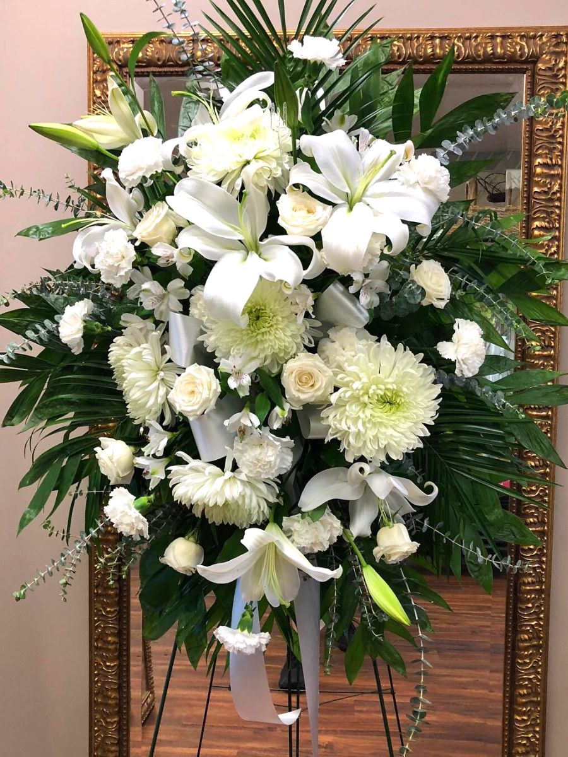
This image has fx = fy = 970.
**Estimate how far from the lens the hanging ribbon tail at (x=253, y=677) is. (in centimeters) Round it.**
111 cm

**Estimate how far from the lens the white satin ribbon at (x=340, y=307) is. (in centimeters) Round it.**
103 cm

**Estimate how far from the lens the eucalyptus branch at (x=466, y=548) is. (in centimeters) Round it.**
111 cm

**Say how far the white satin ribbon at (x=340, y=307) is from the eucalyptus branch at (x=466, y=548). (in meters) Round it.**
0.32 m

